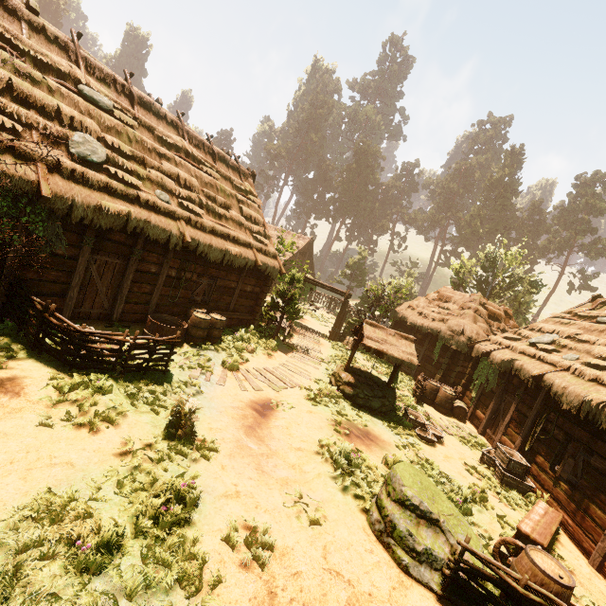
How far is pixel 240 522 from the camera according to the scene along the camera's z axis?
15.4ft

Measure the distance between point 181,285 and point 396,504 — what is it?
9.64 metres

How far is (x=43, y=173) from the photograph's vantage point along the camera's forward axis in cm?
702

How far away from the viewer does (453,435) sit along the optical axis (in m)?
11.8

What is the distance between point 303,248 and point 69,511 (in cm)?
3535

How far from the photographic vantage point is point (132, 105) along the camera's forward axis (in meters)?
10.9

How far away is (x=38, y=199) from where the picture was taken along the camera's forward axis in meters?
6.82

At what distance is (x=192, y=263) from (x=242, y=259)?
93.4 inches

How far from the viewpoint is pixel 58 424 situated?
5.10m

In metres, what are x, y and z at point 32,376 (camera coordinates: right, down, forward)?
(-5.25, 1.42, 5.88)

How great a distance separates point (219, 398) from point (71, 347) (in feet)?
11.8

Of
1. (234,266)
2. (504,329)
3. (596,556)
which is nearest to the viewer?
(596,556)

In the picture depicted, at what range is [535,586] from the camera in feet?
14.1

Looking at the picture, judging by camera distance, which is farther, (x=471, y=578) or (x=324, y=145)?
(x=324, y=145)

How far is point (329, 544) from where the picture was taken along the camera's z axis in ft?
16.2

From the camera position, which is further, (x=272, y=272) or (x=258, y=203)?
(x=258, y=203)

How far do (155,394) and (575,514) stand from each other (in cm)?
1099

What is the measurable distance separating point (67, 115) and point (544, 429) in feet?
56.1

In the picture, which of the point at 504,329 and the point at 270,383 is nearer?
the point at 270,383

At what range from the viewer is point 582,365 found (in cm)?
968

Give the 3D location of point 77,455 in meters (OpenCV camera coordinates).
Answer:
(-3.46, 2.34, 4.64)

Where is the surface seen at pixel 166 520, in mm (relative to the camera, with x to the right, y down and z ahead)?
(-1806, 2869, 4000)

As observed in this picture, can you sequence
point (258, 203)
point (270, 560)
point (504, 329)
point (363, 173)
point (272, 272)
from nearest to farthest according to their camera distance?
1. point (270, 560)
2. point (272, 272)
3. point (258, 203)
4. point (504, 329)
5. point (363, 173)
